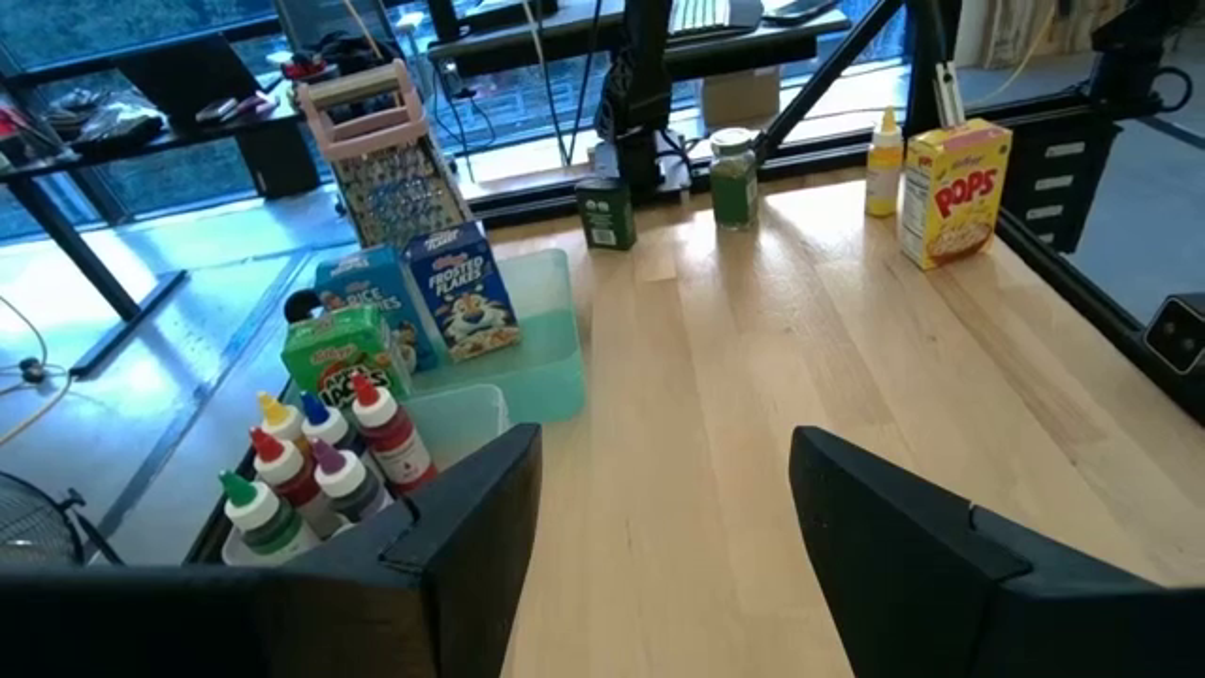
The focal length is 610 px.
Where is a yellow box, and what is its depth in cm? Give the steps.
Location: (955, 162)
Endpoints: (943, 263), (962, 125)
Size in the image = √((962 - 943)² + (263 - 125)²) = 139 px
Actual size ≈ 12.8 cm
Distance from the camera = focal length × actual size / size in the image = 610 × 12.8 / 139 = 56.2 cm
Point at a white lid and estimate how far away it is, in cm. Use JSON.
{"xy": [249, 516], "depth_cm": 37.7}
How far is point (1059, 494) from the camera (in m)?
0.388
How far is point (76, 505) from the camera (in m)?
1.384
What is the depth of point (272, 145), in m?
3.213
